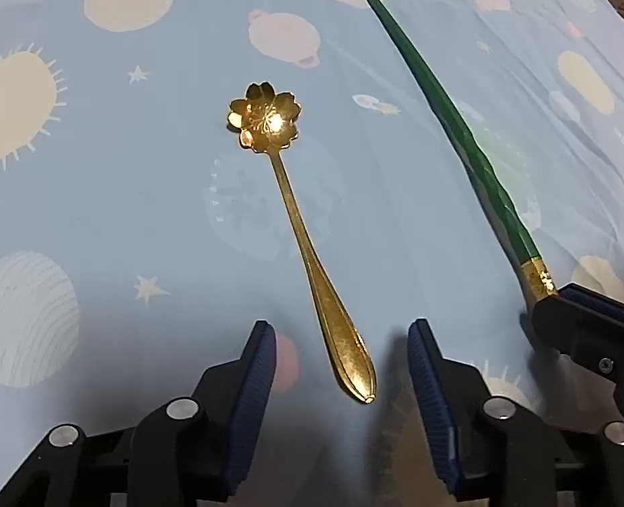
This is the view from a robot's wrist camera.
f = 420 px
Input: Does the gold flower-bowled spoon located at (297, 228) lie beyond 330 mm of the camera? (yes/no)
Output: no
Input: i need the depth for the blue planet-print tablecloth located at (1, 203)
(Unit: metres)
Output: 0.124 m from the camera.
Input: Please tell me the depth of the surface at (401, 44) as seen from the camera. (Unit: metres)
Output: Close to 0.185 m.
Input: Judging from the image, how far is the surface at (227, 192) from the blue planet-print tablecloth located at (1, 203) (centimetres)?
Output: 9.0 cm or so.
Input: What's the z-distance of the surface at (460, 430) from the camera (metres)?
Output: Approximately 0.075 m.
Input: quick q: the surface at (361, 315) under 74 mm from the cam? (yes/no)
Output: no
